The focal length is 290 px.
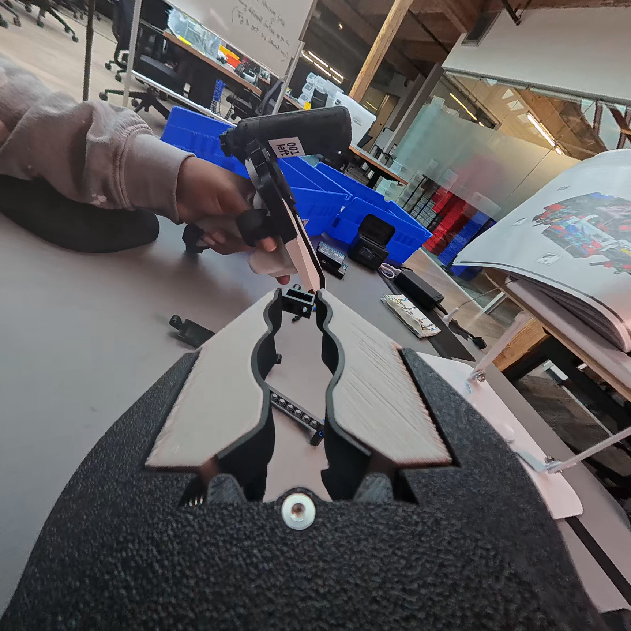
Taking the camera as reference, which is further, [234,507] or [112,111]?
[112,111]

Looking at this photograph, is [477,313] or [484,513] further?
[477,313]

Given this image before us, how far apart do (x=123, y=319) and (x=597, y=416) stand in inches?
165.69

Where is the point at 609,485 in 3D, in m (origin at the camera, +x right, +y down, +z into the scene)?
(1.767, 1.040, 1.859)

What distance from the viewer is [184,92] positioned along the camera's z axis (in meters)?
2.753

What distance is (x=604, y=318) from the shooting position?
0.266m

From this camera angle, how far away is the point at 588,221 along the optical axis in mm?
333

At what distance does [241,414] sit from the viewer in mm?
72

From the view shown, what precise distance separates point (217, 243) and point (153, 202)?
72 mm

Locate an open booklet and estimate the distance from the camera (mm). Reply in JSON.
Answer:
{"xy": [577, 244], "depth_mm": 317}

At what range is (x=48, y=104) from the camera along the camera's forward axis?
0.256 m

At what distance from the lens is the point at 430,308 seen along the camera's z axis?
2.113ft

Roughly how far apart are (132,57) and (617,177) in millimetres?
2492

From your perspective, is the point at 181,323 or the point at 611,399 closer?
the point at 181,323

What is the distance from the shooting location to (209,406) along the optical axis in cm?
7.4

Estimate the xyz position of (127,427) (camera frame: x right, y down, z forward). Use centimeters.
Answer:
(-4.6, 2.7, 6.8)

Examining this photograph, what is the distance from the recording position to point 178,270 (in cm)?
31.5

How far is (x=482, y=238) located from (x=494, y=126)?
5567 mm

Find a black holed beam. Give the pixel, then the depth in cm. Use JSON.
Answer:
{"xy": [294, 411], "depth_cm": 24.2}
